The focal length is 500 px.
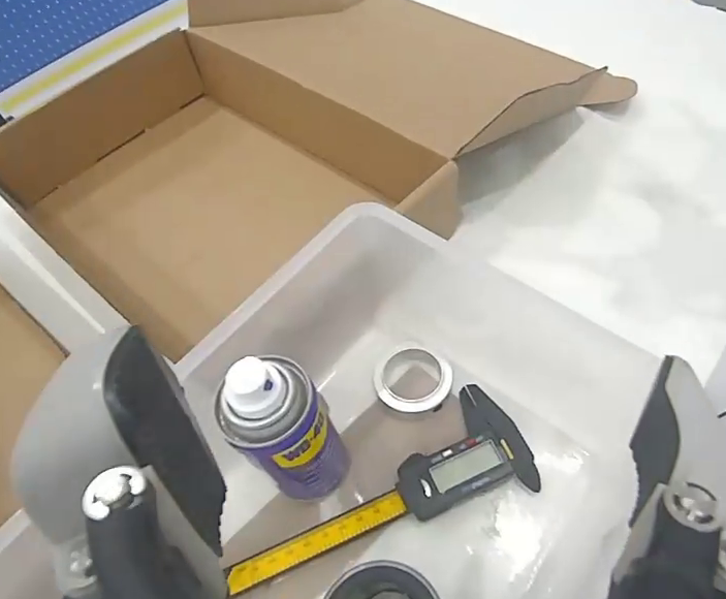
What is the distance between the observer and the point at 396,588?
0.637 ft

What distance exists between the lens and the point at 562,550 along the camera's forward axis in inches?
9.78

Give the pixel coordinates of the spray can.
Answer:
(283, 427)

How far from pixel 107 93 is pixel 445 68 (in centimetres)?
30.3

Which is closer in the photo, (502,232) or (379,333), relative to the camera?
(379,333)

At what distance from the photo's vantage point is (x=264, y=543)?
271mm

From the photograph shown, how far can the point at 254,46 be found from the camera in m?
0.46

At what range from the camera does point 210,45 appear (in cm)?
46.8

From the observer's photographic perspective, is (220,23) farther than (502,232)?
Yes

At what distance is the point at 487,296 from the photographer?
25.5 cm

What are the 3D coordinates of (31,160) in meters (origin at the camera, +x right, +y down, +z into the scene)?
(-0.280, -0.118, 0.441)

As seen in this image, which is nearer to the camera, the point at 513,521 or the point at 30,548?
the point at 30,548

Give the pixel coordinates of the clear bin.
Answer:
[419,226]

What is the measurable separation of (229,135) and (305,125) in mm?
92

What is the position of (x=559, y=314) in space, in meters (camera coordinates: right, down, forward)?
(0.091, 0.007, 0.224)

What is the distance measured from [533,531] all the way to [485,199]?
255 mm

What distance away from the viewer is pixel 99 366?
98 mm

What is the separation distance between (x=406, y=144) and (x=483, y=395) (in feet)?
0.60

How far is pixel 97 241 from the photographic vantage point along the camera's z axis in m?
0.42
